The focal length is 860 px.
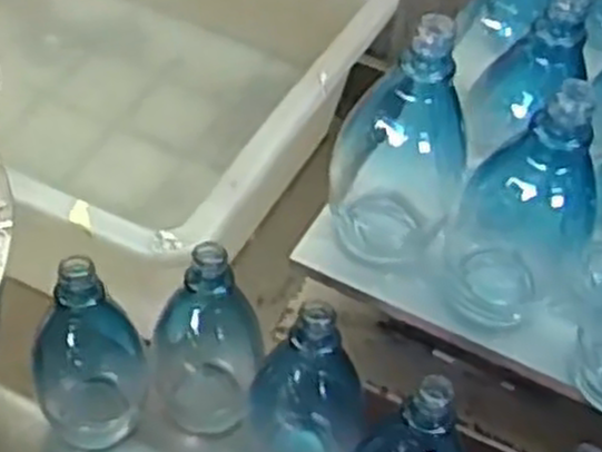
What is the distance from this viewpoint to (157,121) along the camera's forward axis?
0.731 metres

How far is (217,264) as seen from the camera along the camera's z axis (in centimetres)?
50.2

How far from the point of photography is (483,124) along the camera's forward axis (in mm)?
542

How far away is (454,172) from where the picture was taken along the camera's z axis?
0.493 m

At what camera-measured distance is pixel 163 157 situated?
0.708 m

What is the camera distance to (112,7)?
2.701 ft

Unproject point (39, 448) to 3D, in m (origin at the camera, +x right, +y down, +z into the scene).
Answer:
(-0.176, 0.150, 0.550)

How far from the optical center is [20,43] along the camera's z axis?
0.779 meters

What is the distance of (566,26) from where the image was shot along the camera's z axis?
0.480 metres

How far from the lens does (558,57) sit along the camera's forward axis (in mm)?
490
